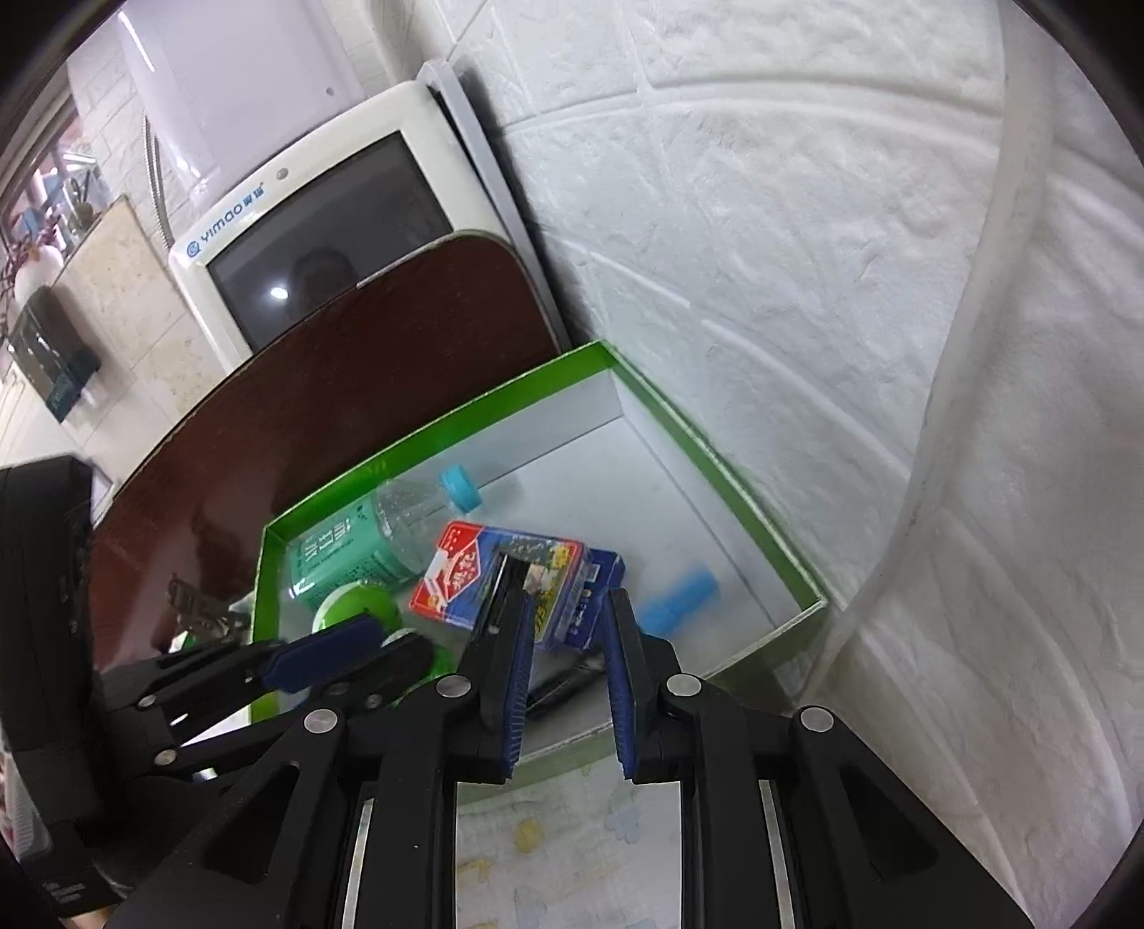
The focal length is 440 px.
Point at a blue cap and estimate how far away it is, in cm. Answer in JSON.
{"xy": [455, 479], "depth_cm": 26.3}
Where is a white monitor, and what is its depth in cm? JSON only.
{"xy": [379, 182], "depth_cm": 20.8}
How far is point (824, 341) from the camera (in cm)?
8.7
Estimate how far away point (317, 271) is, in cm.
22.3
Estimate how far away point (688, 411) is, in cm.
19.6
